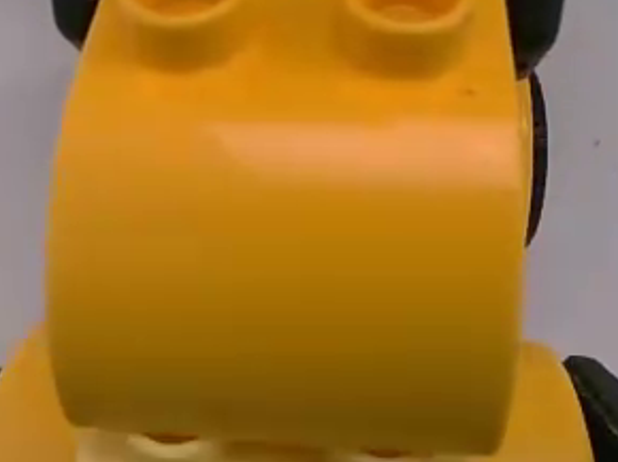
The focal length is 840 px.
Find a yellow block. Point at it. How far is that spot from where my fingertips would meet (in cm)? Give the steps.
Where the fingertips would meet: pixel (288, 409), depth: about 9.5 cm
Yellow block: pixel (288, 218), depth: about 6.1 cm
Forward = object depth - fingertip depth = 6.1 - 9.5 = -3.4 cm
Right of the fingertips: about 0.0 cm
Down from the fingertips: about -2.6 cm
Straight-line distance = sqrt(forward^2 + right^2 + down^2) = sqrt((-3.4)^2 + 0.0^2 + (-2.6)^2) = 4.3 cm
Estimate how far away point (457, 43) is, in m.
0.065
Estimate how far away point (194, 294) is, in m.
0.061
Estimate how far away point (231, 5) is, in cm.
6.5
